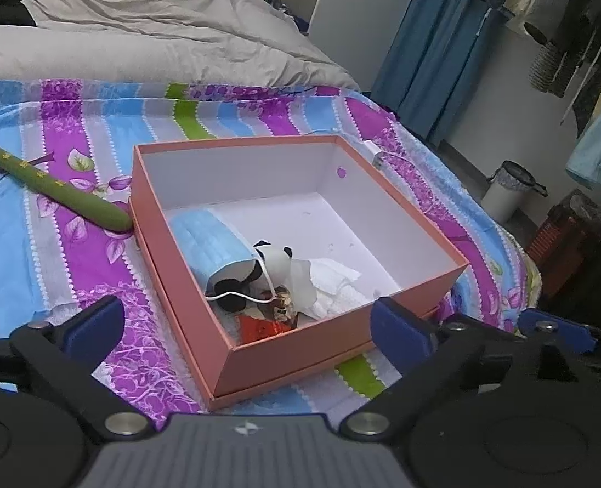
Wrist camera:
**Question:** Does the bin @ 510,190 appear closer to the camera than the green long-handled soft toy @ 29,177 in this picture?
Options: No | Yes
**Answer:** No

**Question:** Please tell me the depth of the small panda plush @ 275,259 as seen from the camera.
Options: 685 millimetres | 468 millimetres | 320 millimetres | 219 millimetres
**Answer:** 468 millimetres

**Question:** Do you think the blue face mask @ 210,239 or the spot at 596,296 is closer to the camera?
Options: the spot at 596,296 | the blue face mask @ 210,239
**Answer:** the blue face mask @ 210,239

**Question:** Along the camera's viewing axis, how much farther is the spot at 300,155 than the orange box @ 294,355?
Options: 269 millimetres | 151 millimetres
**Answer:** 269 millimetres

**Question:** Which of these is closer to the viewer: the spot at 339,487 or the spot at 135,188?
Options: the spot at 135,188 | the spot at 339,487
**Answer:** the spot at 339,487

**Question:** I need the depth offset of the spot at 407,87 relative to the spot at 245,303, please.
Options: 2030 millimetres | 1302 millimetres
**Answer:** 2030 millimetres

